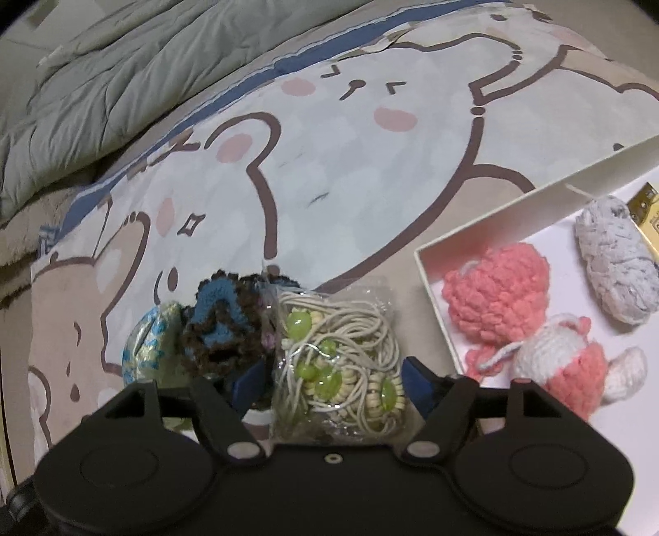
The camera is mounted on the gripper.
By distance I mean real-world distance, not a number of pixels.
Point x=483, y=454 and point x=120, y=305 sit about 364 mm from each other.
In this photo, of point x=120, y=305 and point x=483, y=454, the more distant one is point x=120, y=305.
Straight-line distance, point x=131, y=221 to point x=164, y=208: 65 mm.
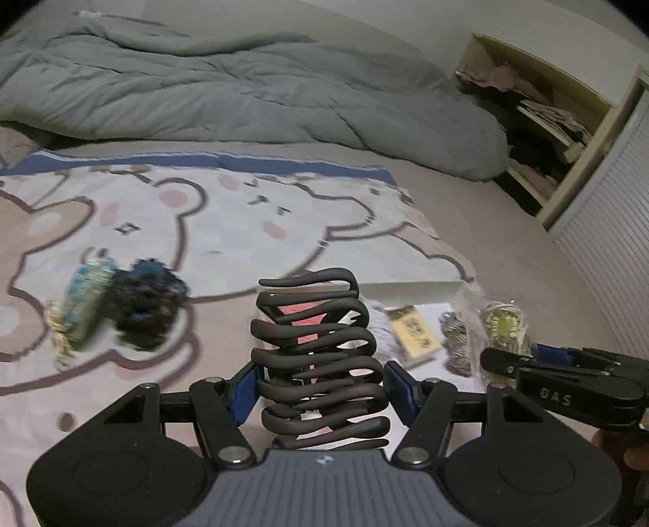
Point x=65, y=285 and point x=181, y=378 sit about 200 mm from each other.
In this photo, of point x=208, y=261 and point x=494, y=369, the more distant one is point x=208, y=261.
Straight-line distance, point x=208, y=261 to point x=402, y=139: 719 mm.
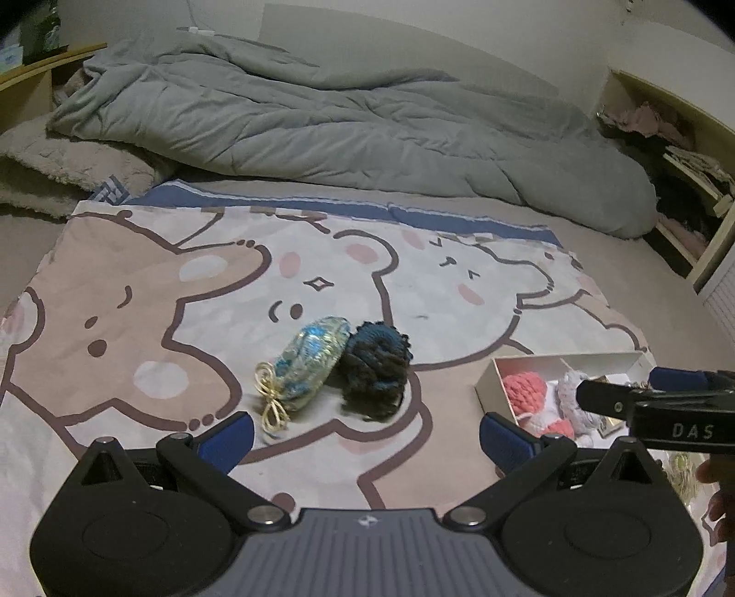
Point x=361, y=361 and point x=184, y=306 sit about 225 mm from each other.
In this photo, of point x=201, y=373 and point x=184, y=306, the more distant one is point x=184, y=306.
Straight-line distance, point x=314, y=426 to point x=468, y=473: 152 mm.
